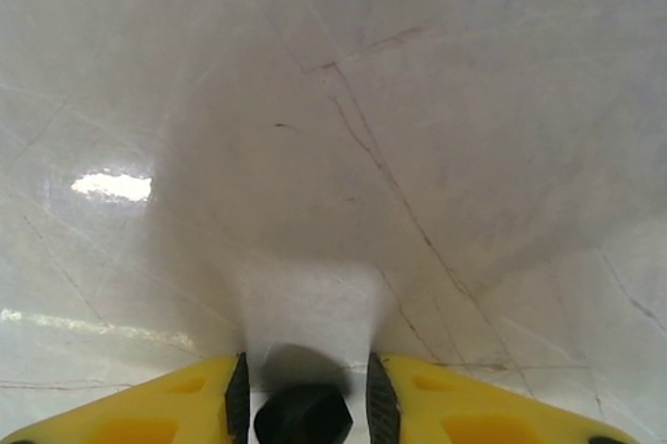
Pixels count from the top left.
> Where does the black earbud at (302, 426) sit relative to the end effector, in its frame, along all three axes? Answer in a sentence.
The fingertips need to go 0.001 m to the left, 0.005 m down and 0.005 m back.
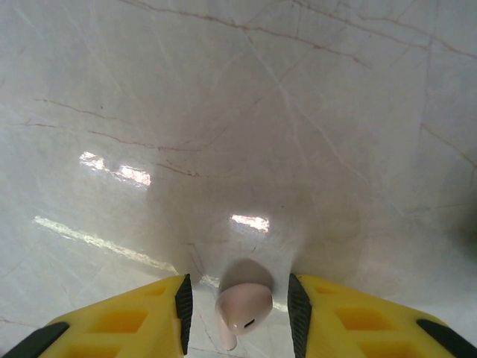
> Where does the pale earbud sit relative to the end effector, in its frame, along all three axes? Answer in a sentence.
The fingertips need to go 0.001 m to the right, 0.000 m down and 0.007 m back.
